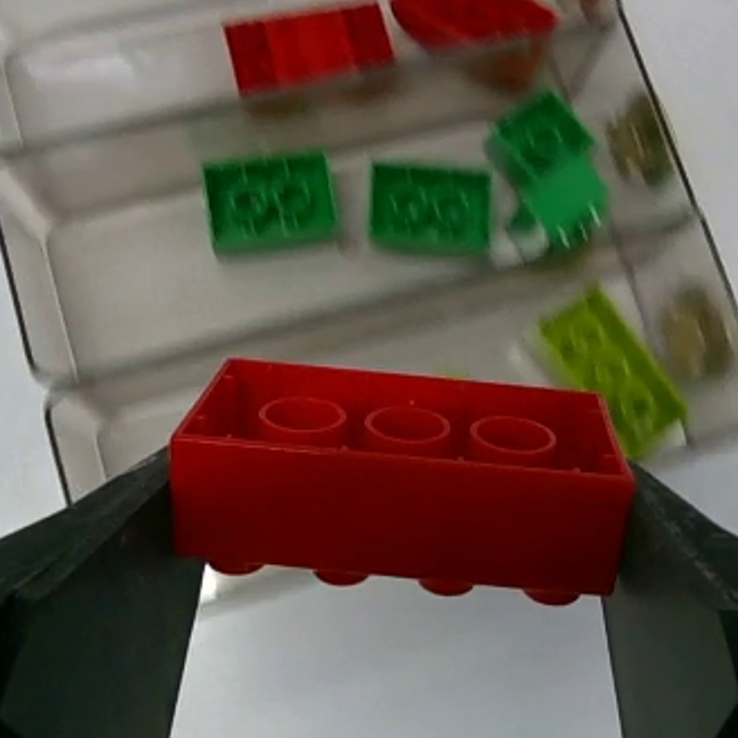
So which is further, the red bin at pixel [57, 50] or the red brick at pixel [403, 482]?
The red bin

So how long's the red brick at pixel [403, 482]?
6.3 cm

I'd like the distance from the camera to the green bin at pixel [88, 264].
33.7 cm

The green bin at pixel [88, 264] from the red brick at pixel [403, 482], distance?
26.1 cm

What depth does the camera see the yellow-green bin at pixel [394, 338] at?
34.9 cm

